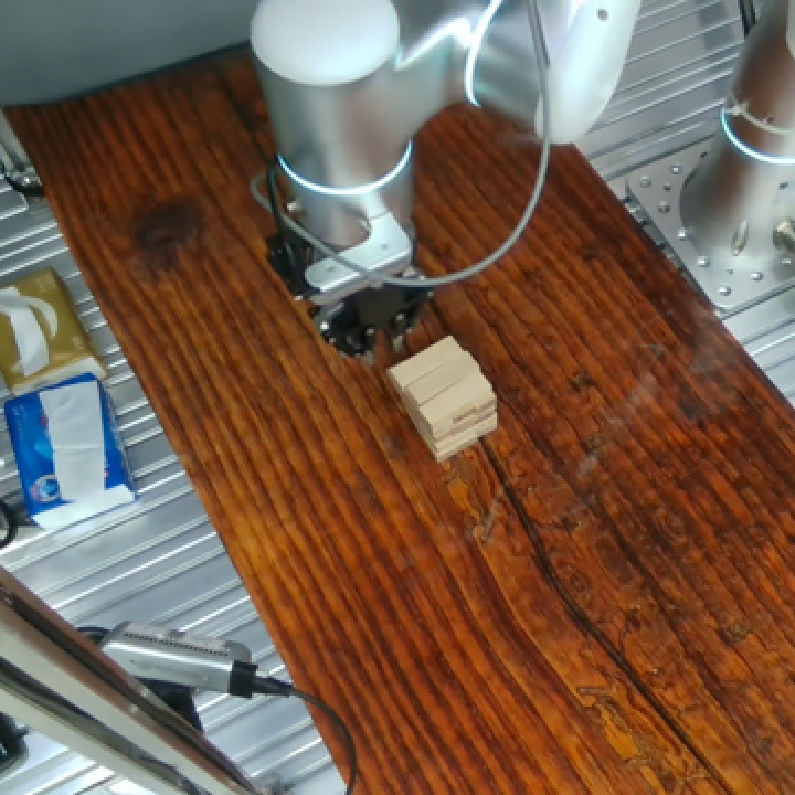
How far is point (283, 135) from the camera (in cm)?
71.0
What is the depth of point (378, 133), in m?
0.708
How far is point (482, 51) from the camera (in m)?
0.707
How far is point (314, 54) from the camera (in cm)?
62.7
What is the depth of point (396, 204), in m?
0.790
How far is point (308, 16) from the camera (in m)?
0.616
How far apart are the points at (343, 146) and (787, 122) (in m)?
0.521
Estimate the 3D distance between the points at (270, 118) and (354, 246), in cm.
13.0
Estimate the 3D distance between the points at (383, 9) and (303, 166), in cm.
14.1
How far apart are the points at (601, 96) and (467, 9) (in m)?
0.112
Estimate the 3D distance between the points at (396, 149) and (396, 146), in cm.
0.2
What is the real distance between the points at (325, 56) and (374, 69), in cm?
3.8
